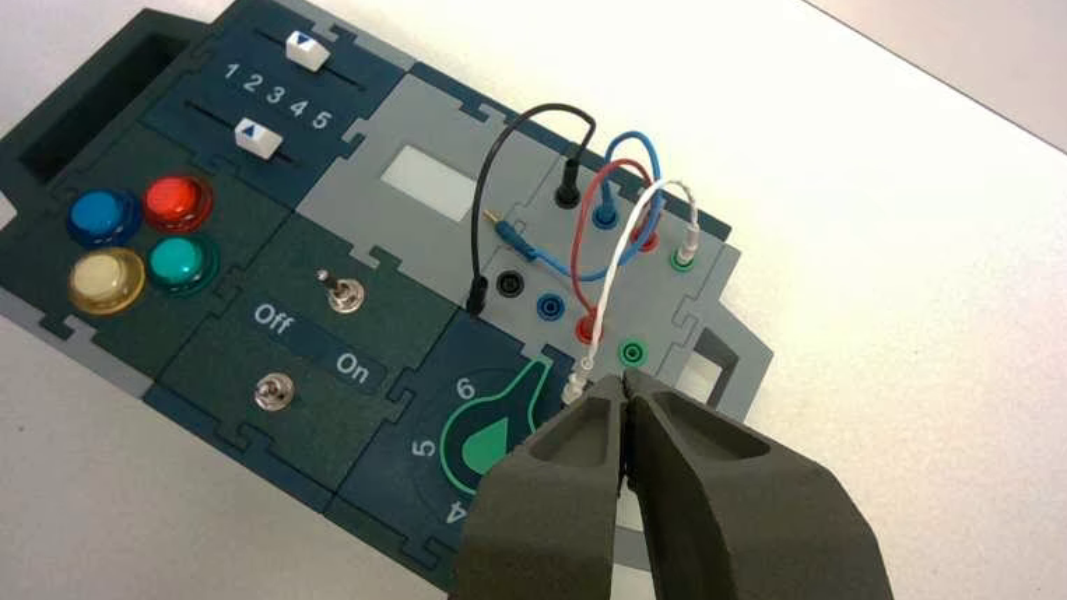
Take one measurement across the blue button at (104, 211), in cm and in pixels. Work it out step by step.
True size: about 2.7 cm
Endpoints: (104, 189), (104, 245)
Size in the image = 245 - 189 = 56 px
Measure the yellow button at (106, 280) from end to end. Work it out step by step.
True size: about 3.1 cm
Endpoints: (106, 248), (106, 313)
Size in the image = 313 - 248 = 65 px
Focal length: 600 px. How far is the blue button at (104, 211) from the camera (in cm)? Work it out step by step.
Distance = focal length * true size / size in the image = 600 * 2.7 / 56 = 28.9 cm
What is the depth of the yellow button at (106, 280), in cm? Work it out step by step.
Distance = focal length * true size / size in the image = 600 * 3.1 / 65 = 28.6 cm
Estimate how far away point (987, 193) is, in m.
0.432
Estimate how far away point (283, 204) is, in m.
0.299
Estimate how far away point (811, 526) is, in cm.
7.2
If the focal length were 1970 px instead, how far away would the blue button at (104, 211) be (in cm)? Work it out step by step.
Distance = focal length * true size / size in the image = 1970 * 2.7 / 56 = 95.0 cm
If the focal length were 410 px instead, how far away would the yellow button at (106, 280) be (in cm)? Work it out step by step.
Distance = focal length * true size / size in the image = 410 * 3.1 / 65 = 19.6 cm
